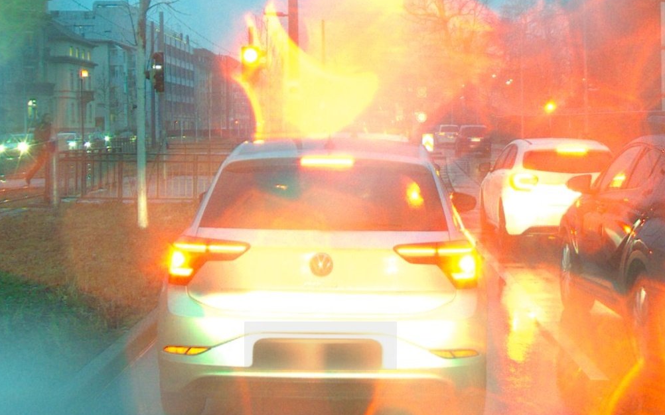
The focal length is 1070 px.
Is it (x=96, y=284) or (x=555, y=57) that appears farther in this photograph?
(x=555, y=57)

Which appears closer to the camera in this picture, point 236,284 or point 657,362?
point 236,284

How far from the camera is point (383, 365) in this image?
513 centimetres

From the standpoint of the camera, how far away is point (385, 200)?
5.23m

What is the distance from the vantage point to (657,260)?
622cm

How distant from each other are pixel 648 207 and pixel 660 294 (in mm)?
507

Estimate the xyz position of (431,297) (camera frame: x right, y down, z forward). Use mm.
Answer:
(475, 411, 5166)

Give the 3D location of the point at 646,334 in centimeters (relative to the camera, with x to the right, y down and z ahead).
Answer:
(199, 77, 673)

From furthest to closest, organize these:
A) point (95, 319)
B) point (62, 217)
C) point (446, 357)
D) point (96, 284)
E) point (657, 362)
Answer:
point (62, 217), point (96, 284), point (95, 319), point (657, 362), point (446, 357)

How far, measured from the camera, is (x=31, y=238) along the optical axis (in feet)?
47.0

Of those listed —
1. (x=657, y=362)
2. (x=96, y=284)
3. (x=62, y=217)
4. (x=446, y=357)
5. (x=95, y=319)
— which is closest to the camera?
(x=446, y=357)

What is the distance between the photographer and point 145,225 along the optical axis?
48.3ft

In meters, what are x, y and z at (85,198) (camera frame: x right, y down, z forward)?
(-4.79, -0.19, 21.23)

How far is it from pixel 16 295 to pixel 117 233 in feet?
18.4

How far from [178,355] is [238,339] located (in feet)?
0.95

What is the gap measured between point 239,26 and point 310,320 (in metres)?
26.9

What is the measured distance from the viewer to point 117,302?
870cm

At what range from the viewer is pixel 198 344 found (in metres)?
5.23

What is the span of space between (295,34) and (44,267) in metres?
21.1

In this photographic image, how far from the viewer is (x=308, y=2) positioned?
1236 inches

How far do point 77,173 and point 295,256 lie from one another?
18845mm

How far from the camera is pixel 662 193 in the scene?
666cm

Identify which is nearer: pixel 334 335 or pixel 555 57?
pixel 334 335
